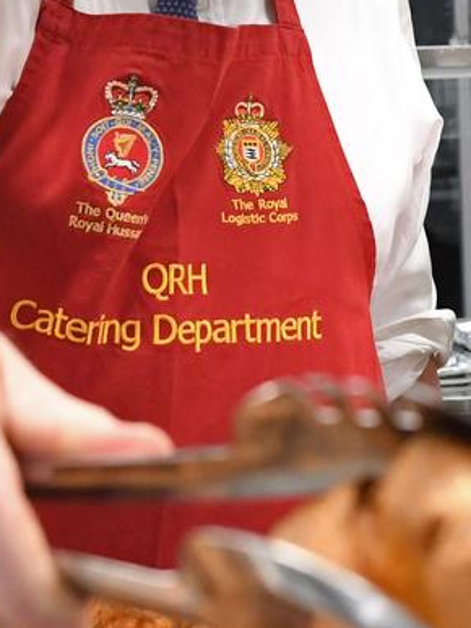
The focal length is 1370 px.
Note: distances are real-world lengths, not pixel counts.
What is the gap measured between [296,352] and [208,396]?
0.44ft

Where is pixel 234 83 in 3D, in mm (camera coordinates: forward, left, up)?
(1688, 0, 287)

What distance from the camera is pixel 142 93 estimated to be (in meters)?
1.63

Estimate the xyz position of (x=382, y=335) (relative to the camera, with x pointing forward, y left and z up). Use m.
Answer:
(1.97, -0.21, -0.03)

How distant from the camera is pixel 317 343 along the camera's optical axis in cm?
167

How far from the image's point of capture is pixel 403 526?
54 cm

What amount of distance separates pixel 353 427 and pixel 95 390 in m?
1.08

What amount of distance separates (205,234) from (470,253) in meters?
3.21

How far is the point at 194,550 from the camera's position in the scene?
1.48 ft

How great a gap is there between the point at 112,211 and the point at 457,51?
0.74 meters

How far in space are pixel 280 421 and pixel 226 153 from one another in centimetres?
120

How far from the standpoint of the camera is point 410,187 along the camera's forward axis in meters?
1.85

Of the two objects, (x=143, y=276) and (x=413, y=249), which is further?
(x=413, y=249)

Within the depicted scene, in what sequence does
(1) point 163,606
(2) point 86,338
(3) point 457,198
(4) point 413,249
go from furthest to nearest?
(3) point 457,198 → (4) point 413,249 → (2) point 86,338 → (1) point 163,606

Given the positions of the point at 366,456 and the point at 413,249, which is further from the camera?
the point at 413,249

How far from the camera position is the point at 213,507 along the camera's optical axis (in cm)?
157

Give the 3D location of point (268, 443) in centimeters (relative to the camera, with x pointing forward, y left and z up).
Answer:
(48, -1, -4)

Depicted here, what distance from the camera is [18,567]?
51cm

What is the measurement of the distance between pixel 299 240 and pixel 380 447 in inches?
45.9

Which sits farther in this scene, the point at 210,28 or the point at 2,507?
the point at 210,28

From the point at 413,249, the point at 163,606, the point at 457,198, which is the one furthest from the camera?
the point at 457,198

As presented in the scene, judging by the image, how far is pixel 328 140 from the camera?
174 cm

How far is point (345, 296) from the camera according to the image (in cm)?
171
